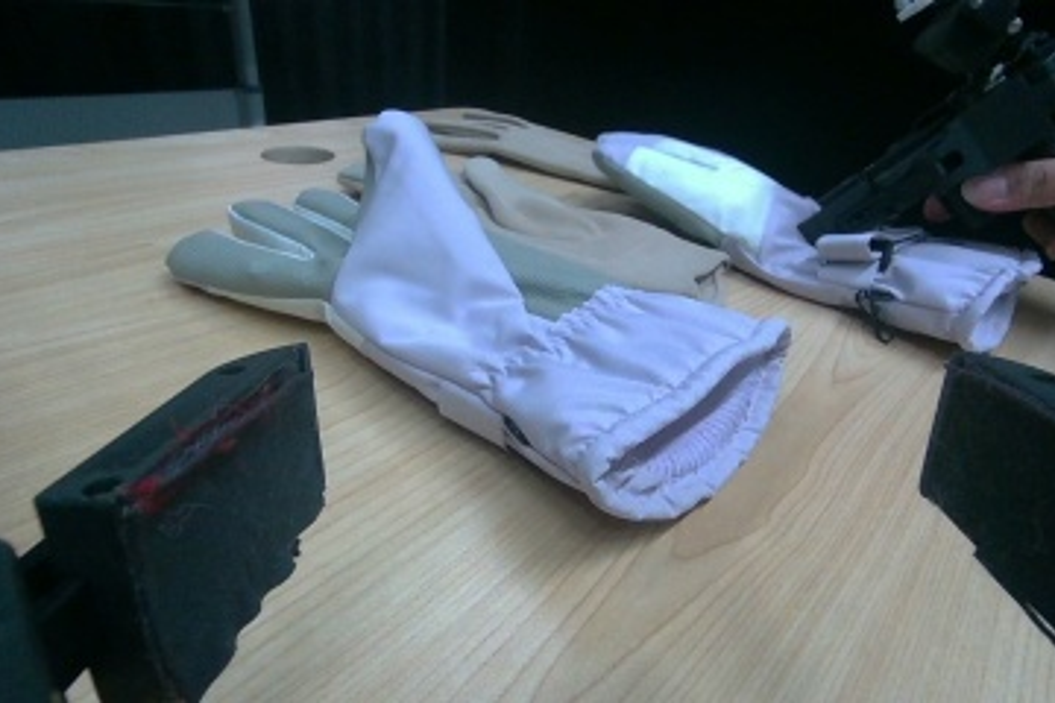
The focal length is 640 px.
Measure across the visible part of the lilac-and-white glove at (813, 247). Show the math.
Physical size ≈ 20.7 cm
Endpoints: (626, 188), (1011, 311)
Apparent size = √((1011 - 626)² + (311 - 188)²) = 404 px
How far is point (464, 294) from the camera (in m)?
0.214
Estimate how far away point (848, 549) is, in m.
0.181
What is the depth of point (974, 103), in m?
0.278
